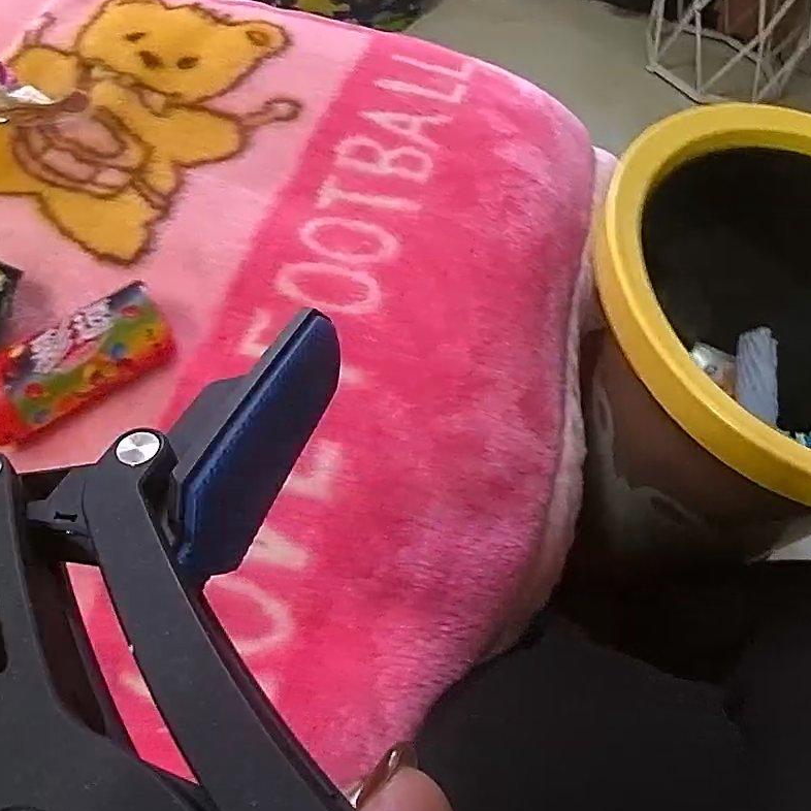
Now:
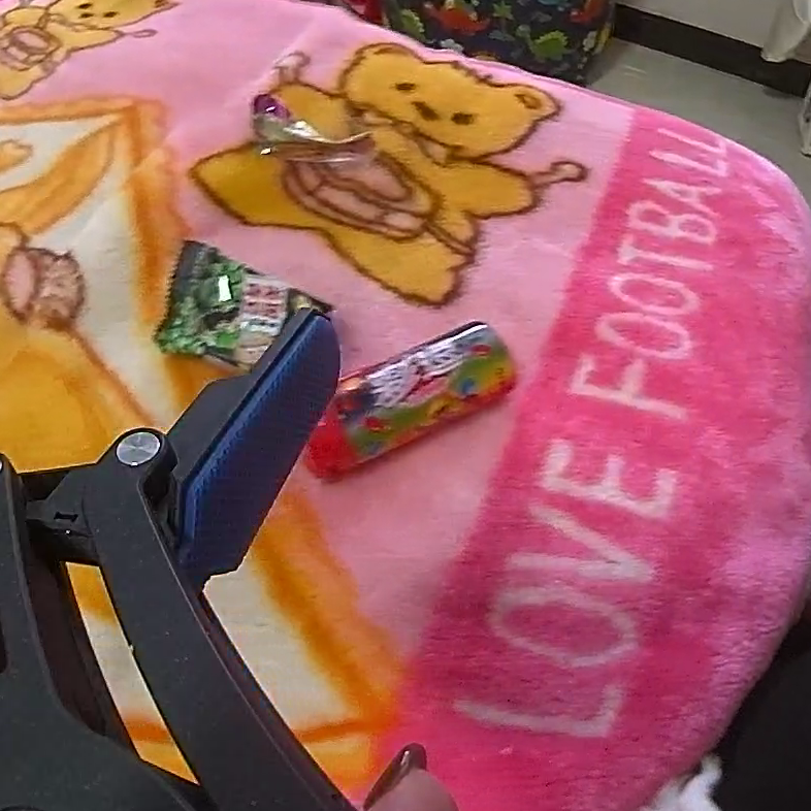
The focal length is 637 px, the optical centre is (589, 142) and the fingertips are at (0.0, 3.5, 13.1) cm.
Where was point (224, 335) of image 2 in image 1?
out of view
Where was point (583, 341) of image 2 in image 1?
[260, 295]
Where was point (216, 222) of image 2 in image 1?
out of view
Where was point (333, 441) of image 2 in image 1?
[4, 408]
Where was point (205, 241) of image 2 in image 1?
out of view
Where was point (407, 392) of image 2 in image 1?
[61, 357]
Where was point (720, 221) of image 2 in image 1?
[441, 153]
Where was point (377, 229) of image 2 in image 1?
[86, 188]
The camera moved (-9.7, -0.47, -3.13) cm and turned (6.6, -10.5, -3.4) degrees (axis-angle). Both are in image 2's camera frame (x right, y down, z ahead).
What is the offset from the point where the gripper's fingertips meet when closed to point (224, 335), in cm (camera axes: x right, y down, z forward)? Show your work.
Match in image 1: out of view, so can't triangulate
Depth by eye ≈ 21.7 cm
Right of the camera ≈ -14.7 cm
Down from the camera ≈ 7.8 cm
Offset = (right, down, depth) − fingertips = (-14.7, 7.8, 21.7) − (0.0, 3.5, 13.1) = (-14.7, 4.3, 8.6) cm
Between the fingers? no
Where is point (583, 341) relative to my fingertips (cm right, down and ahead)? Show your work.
Match in image 1: (260, 295)
Lens distortion: too large to triangulate
Depth by eye ≈ 28.5 cm
Right of the camera ≈ -0.3 cm
Down from the camera ≈ 9.2 cm
Offset = (right, down, depth) − fingertips = (-0.3, 9.2, 28.5) − (0.0, 3.5, 13.1) = (-0.3, 5.7, 15.4) cm
Between the fingers? no
